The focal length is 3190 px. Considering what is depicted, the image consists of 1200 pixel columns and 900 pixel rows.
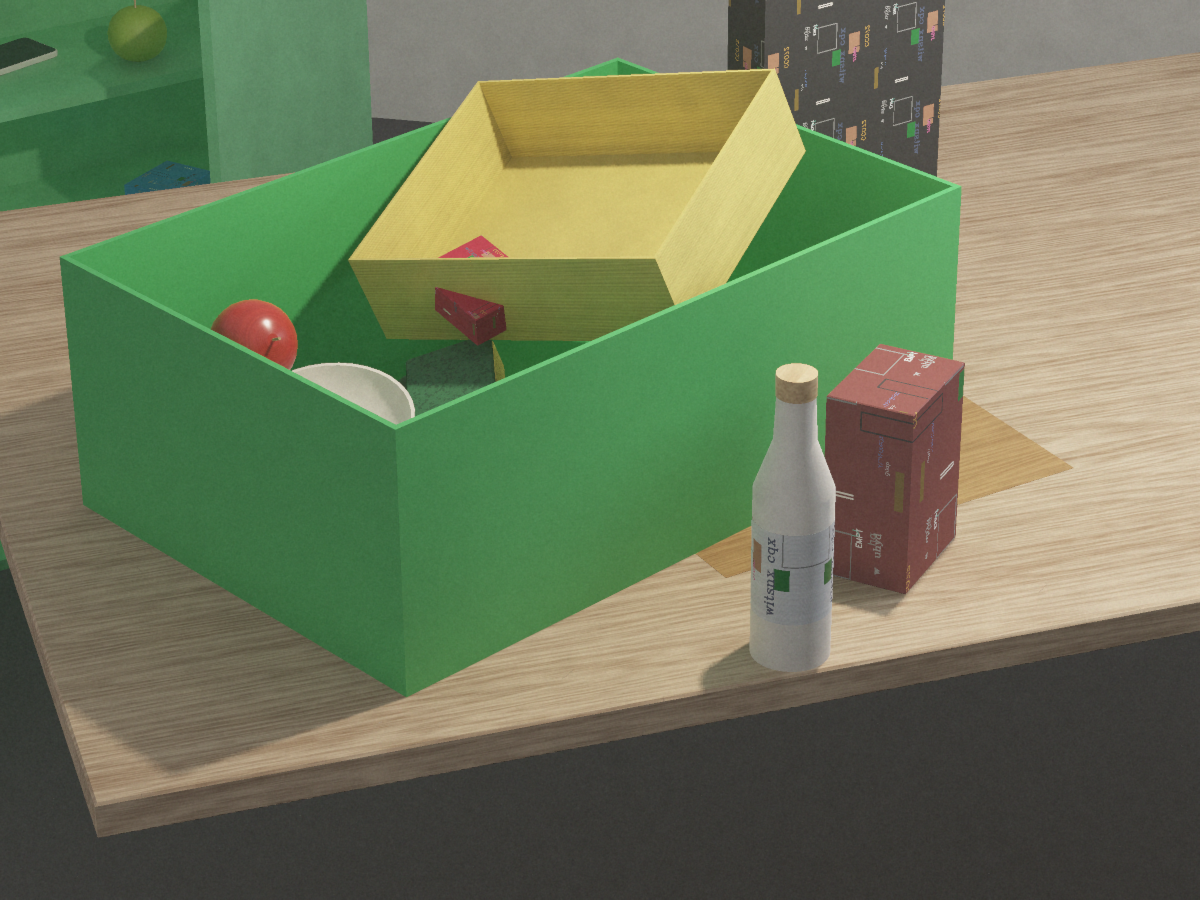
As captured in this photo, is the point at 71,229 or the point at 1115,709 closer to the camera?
the point at 71,229

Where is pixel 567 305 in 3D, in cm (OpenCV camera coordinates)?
(-2.5, -11.2, 247.2)

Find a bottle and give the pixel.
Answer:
(792,534)

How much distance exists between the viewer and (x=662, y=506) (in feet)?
8.02

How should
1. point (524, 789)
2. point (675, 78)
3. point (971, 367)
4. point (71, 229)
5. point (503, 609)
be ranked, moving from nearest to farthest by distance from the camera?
1. point (503, 609)
2. point (675, 78)
3. point (971, 367)
4. point (71, 229)
5. point (524, 789)

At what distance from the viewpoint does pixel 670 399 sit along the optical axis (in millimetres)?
2407

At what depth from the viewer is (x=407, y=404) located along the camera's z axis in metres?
2.47

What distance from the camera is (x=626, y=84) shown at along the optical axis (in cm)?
262.1

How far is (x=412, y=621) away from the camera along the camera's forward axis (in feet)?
7.51

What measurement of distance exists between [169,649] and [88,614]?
3.33 inches

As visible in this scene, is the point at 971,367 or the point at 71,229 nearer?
the point at 971,367

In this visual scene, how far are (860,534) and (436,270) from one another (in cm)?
39.4

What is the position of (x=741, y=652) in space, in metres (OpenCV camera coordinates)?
(0.105, 0.150, 2.365)

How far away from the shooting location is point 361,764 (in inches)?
88.64

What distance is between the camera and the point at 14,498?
2579 mm

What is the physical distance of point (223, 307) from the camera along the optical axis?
2594 millimetres

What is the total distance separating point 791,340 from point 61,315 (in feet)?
2.46

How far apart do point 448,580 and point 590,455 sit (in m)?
0.15
